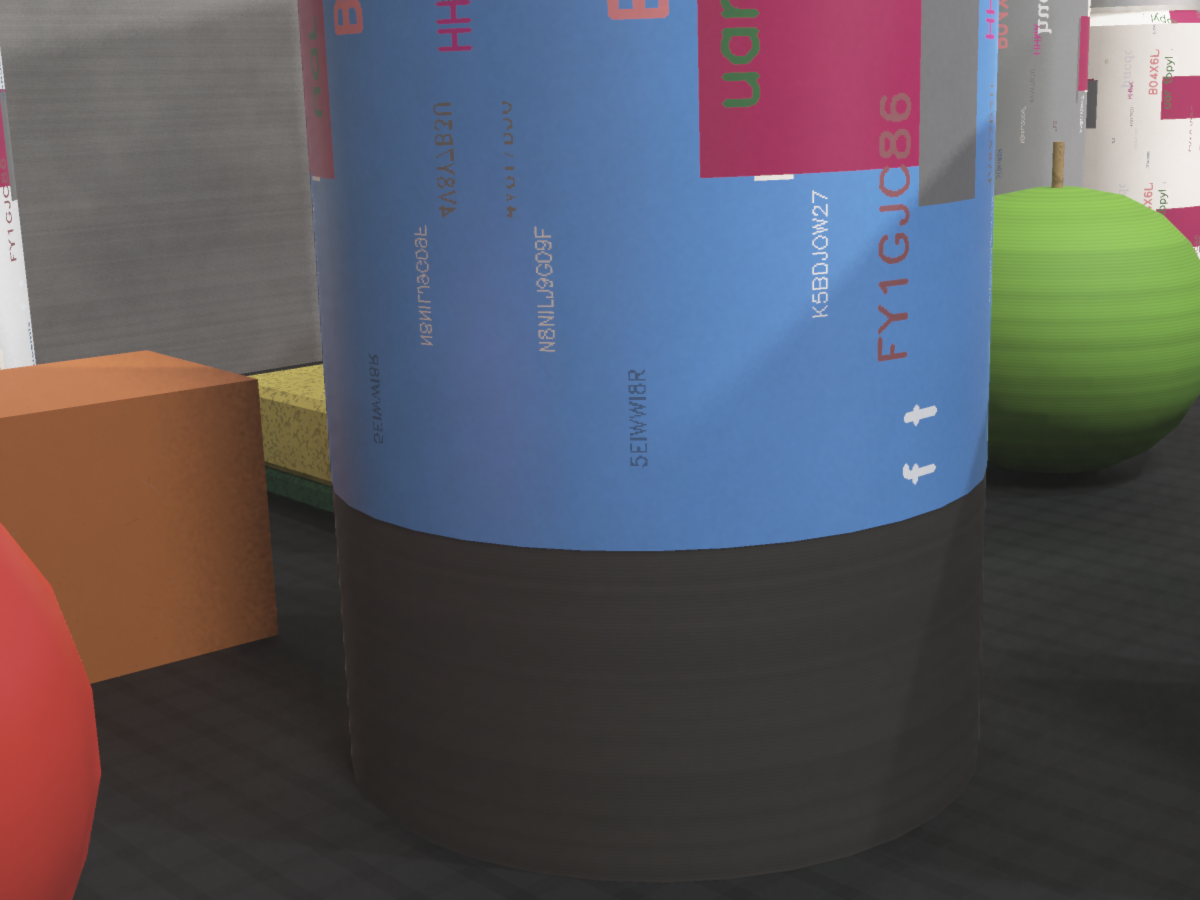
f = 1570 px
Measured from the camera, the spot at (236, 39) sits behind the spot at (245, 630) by 36.3 cm.
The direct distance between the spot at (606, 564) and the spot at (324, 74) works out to 6.6 cm.
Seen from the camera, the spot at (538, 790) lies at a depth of 18.2 cm.
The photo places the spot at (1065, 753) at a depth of 21.3 cm.
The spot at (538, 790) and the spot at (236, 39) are 51.0 cm apart.
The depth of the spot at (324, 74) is 18.3 cm.
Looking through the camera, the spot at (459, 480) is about 17.8 cm away.
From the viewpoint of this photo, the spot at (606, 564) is 17.4 cm away.
